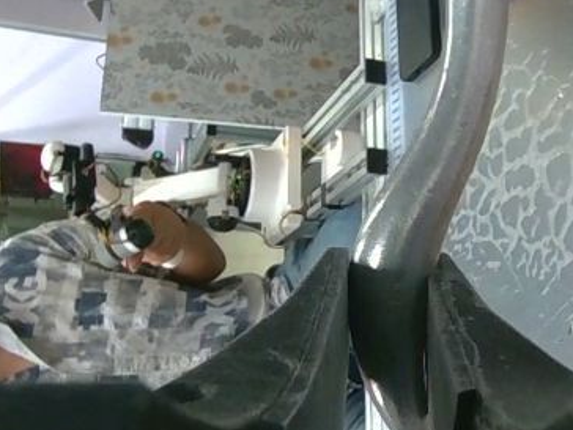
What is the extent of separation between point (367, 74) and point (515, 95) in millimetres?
281

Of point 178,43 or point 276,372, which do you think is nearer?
point 276,372

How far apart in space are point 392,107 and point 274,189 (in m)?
0.292

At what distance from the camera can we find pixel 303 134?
1.007 m

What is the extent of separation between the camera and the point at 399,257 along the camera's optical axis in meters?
0.124

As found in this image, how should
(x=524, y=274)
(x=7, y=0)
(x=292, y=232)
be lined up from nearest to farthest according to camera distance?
(x=524, y=274)
(x=292, y=232)
(x=7, y=0)

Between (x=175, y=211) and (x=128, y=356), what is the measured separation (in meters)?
0.226

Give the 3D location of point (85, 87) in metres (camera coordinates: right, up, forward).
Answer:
(-0.849, 0.553, 3.060)

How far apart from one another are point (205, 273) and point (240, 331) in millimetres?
121

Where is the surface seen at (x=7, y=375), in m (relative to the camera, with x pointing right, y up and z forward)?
(-0.402, -0.233, 1.085)

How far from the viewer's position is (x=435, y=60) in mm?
653

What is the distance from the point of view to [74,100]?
305.0 cm

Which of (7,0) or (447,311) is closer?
(447,311)

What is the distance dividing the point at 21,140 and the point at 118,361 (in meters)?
2.163

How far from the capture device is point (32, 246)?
1.153 m

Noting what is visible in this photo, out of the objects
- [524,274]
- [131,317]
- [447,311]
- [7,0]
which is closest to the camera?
[447,311]

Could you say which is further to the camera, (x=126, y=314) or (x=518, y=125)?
(x=126, y=314)

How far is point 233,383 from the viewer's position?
0.077 meters

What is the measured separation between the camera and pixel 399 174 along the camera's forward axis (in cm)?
12.9

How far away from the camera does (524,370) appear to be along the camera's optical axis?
0.076 m

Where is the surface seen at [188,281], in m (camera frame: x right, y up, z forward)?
(-0.156, -0.107, 1.166)

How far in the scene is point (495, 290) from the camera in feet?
1.718

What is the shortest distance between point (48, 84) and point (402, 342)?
314.0 centimetres
